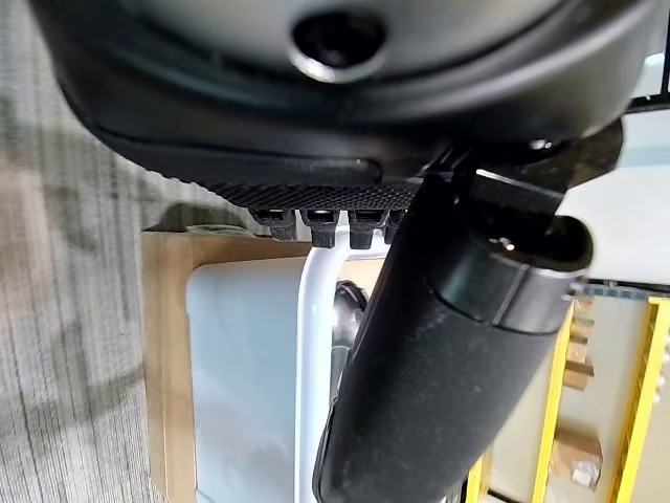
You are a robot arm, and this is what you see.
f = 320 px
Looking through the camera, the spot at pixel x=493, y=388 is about 0.07 m away.
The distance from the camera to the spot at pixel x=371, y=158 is 0.06 m.
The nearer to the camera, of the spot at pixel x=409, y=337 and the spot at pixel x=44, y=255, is the spot at pixel x=409, y=337.
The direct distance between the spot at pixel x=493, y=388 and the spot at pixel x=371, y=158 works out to 0.05 m.
